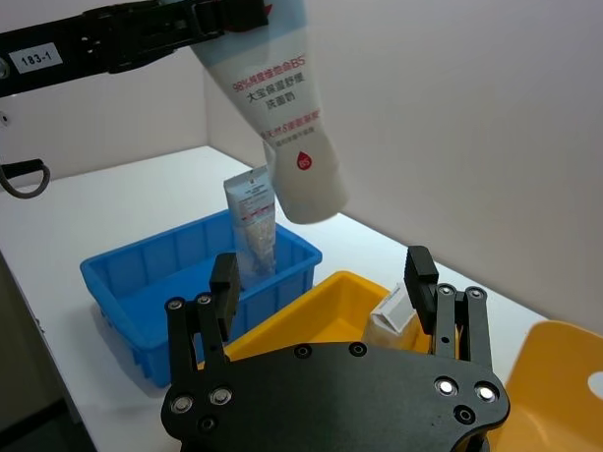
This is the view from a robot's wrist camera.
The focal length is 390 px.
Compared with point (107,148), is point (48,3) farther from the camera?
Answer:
no
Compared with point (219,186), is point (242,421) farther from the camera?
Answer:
no
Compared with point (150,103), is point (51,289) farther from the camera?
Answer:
no
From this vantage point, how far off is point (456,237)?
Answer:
About 583 millimeters.
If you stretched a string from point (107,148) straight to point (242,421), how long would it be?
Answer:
That's roughly 867 millimeters.
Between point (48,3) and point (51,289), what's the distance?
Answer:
I get 519 millimeters.
